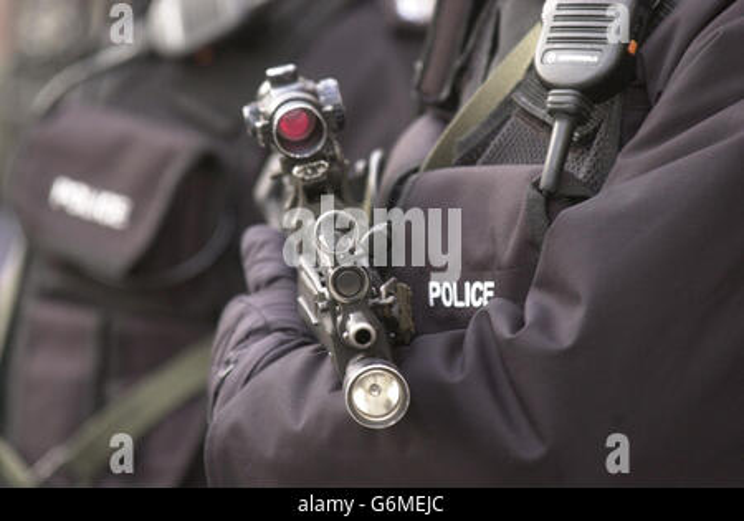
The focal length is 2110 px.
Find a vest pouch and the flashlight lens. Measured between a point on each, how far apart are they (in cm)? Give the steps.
Vest pouch: at (121, 195), depth ≈ 168.2 cm
Flashlight lens: at (377, 396), depth ≈ 105.7 cm
Difference across the image ≈ 23.5 cm
Depth difference = 168.2 - 105.7 = 62.5 cm
Total distance = sqrt(difference across the image^2 + depth difference^2) = sqrt(23.5^2 + 62.5^2) = 66.8 cm
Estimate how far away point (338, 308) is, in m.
1.08
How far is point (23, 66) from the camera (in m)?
1.99
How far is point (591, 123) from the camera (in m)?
1.12
